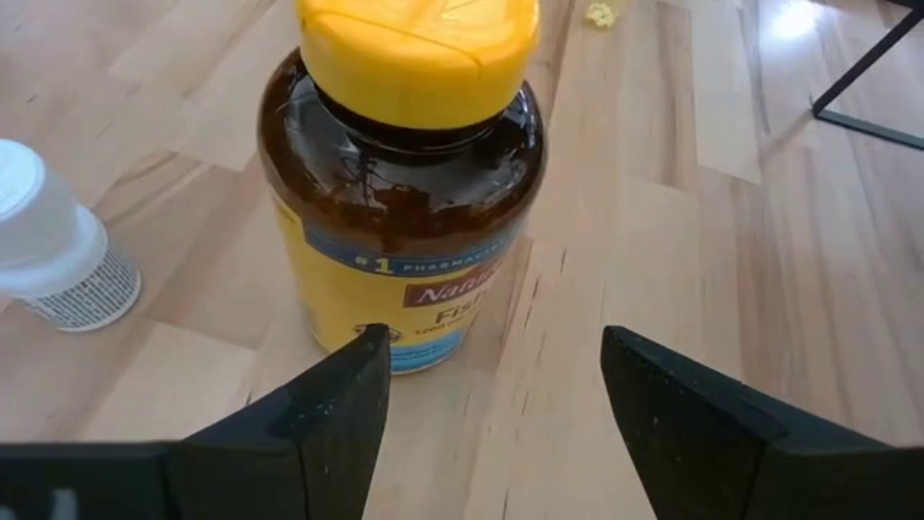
The yellow cap @ (419, 62) right of hand? Answer in JSON.
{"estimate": false}

Is the gripper located right or left of the dark amber bottle @ (406, 181) in the camera view? Answer in JSON.
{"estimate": "right"}

Along the camera's depth axis, is the white bottle @ (65, 273) farther or closer than the dark amber bottle @ (406, 181)? Answer in JSON.
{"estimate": "farther"}

For the dark amber bottle @ (406, 181), the stationary target, which direction must the white bottle @ (65, 273) be moved horizontally in the image? Answer in JSON.
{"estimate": "right"}

The white bottle @ (65, 273) is the goal: which vertical direction on screen gets the yellow cap @ (419, 62) there? Answer in JSON.
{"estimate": "down"}

When the yellow cap @ (419, 62) is the comparison point, does the white bottle @ (65, 273) sit farther from the camera or closer to it? Answer in JSON.
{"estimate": "farther"}

For reaching the dark amber bottle @ (406, 181), does the white bottle @ (65, 273) go up or down in the picture? Answer in JSON.
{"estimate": "up"}

